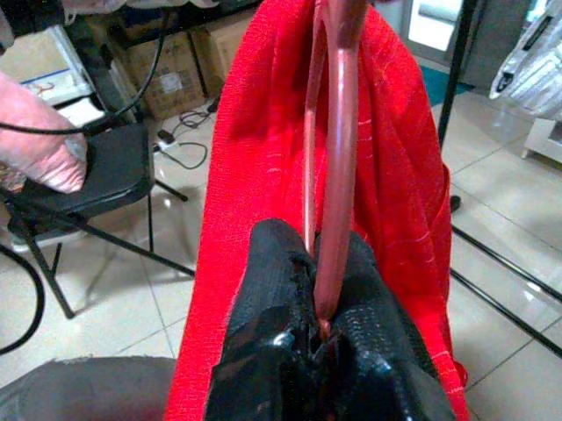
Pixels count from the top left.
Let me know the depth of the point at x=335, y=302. 6.1cm
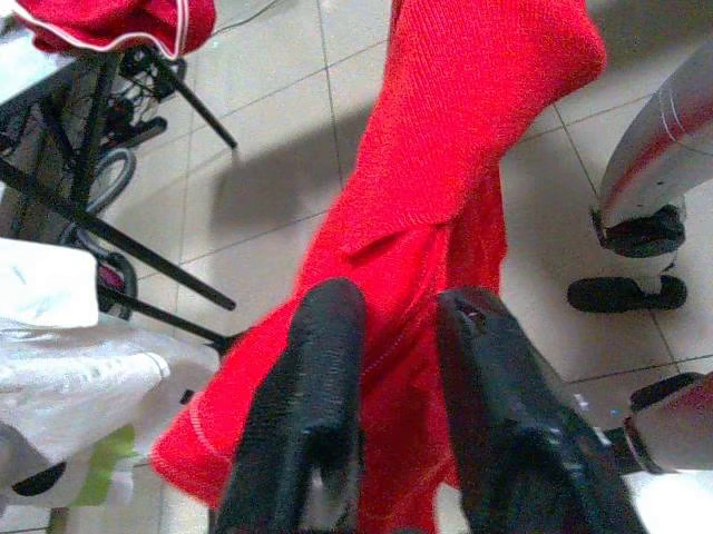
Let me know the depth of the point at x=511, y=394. 6.1cm
